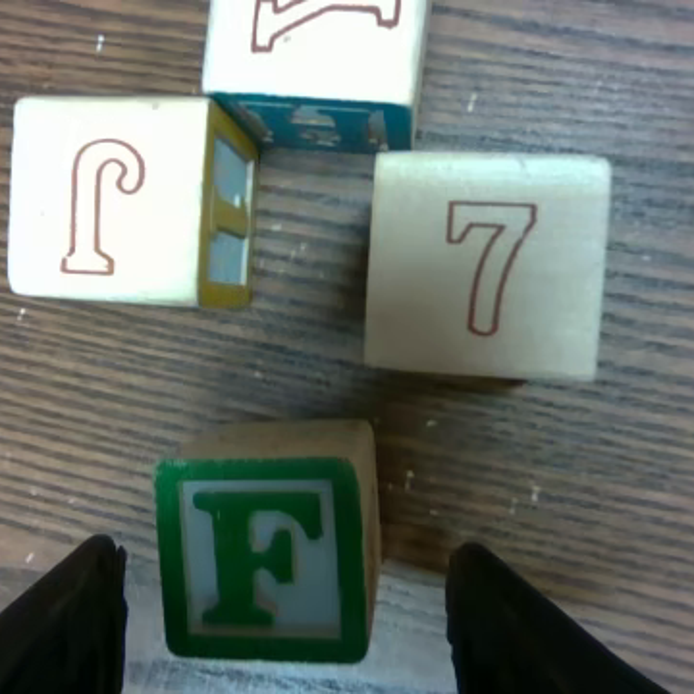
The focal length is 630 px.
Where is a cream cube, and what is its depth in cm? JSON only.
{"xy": [488, 220], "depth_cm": 8.1}
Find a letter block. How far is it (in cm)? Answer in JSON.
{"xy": [133, 164], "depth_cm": 8.9}
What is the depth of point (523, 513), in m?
0.11
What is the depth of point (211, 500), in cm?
9.0
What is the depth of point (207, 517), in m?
0.09
